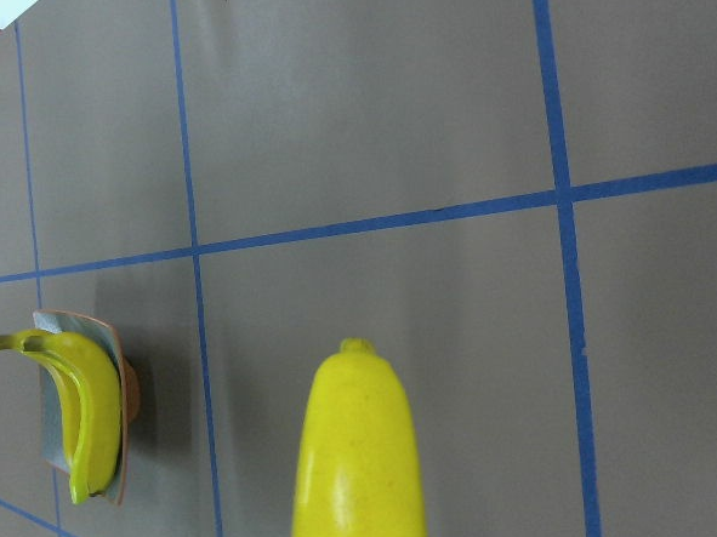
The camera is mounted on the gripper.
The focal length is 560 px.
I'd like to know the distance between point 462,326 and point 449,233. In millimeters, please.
72 millimeters.
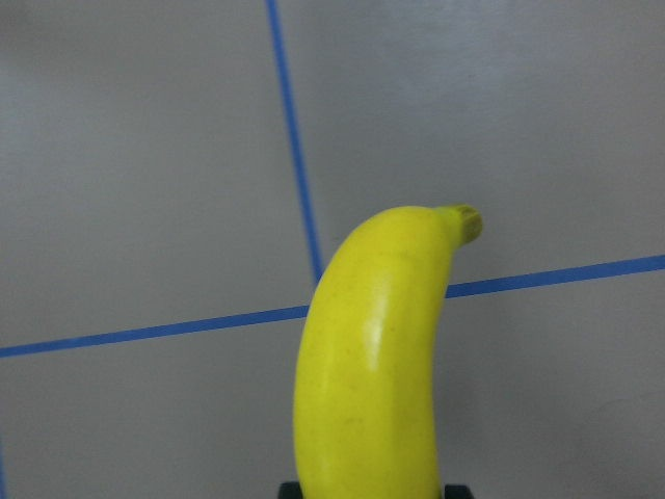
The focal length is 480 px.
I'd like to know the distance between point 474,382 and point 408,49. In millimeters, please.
274 millimeters.
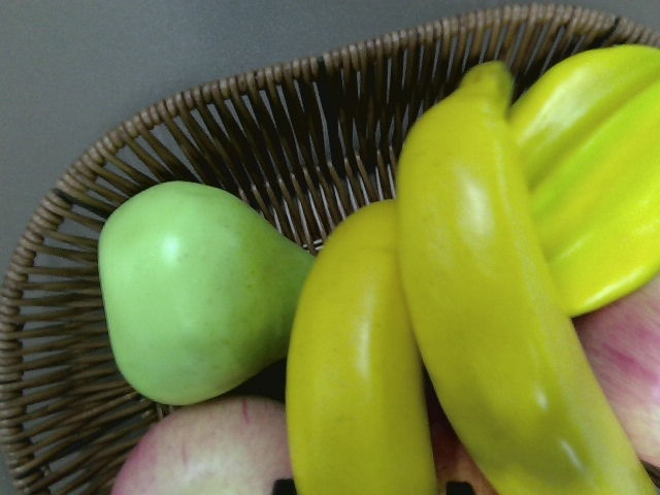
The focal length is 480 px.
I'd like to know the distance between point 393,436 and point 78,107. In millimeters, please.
188 millimeters.
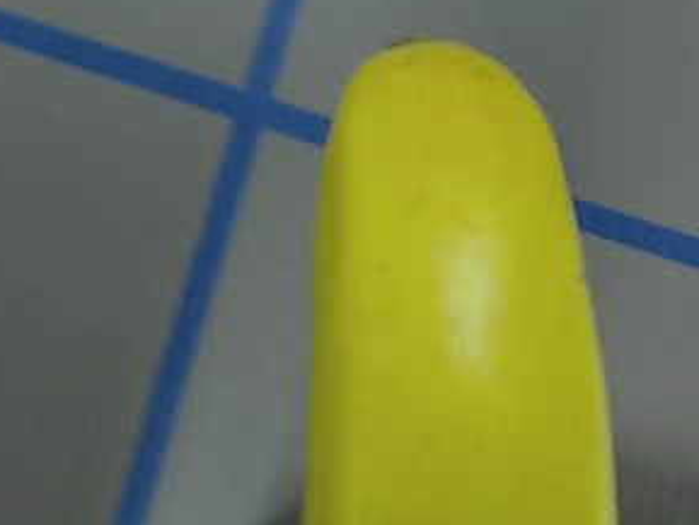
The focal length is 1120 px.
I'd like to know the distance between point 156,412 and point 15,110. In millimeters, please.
110 millimeters.
